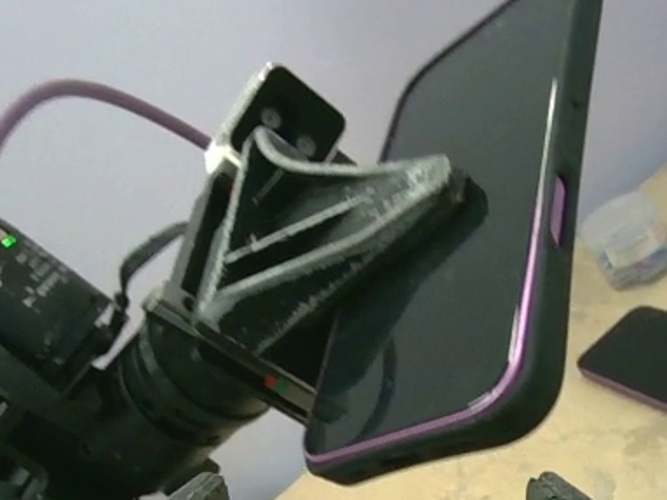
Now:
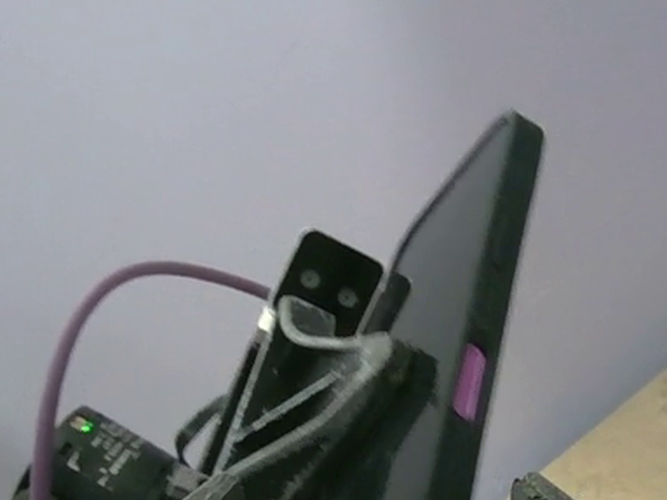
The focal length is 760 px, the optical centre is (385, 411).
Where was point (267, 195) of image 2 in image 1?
[141, 69]
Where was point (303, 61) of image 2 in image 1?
out of view
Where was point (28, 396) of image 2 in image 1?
out of view
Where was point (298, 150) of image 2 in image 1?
[174, 19]
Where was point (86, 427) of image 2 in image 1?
moved
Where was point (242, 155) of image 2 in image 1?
[112, 22]
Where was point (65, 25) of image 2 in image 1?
out of view
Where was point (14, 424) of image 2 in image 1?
out of view
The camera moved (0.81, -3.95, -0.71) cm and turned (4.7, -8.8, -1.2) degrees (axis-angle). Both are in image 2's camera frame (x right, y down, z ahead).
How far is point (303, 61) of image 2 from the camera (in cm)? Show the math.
Match in image 1: out of view, so can't triangulate
Estimated depth: about 62.7 cm
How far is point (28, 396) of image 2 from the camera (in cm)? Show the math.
Match in image 1: out of view, so can't triangulate
Estimated depth: about 64.3 cm
